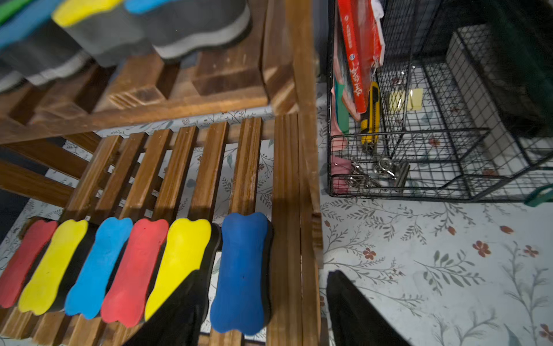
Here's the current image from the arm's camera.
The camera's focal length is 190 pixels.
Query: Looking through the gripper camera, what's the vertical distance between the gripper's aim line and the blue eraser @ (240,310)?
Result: down: 46mm
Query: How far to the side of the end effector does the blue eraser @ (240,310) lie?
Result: left: 18mm
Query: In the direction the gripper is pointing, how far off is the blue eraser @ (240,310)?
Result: roughly 13mm
